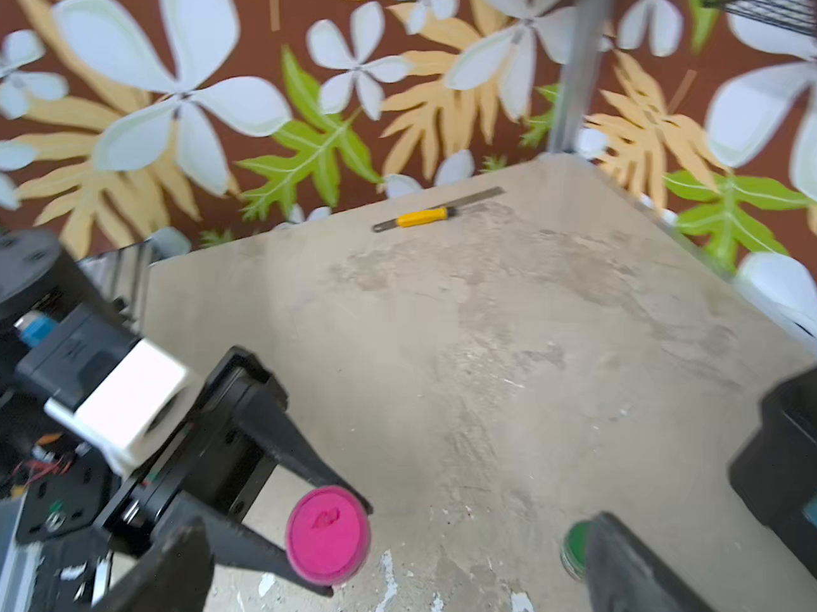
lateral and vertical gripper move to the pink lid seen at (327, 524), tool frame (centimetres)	left: 2.8, then down: 6.7
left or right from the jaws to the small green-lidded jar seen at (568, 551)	right
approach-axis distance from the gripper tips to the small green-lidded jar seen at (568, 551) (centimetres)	14.9
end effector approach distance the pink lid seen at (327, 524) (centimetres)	5.4
